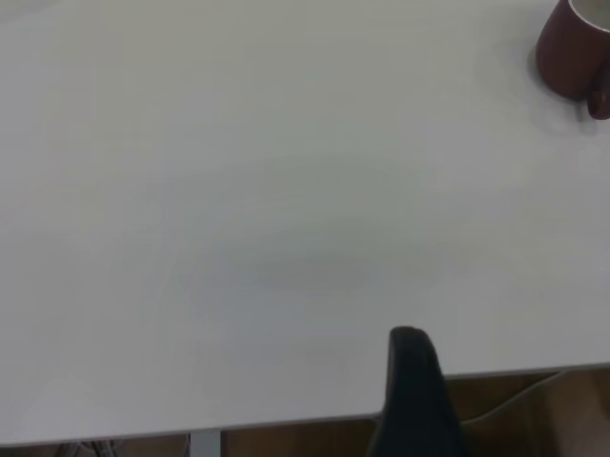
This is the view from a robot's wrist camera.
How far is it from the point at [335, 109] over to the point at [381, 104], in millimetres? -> Straight line: 43 millimetres.
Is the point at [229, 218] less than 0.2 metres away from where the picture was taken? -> No.
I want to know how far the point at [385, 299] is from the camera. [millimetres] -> 457 millimetres or so.
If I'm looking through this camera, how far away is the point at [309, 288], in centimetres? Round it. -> It's roughly 46 centimetres from the lens.
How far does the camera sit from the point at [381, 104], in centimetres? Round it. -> Roughly 54 centimetres from the viewpoint.
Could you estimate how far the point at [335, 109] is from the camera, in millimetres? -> Roughly 536 millimetres.
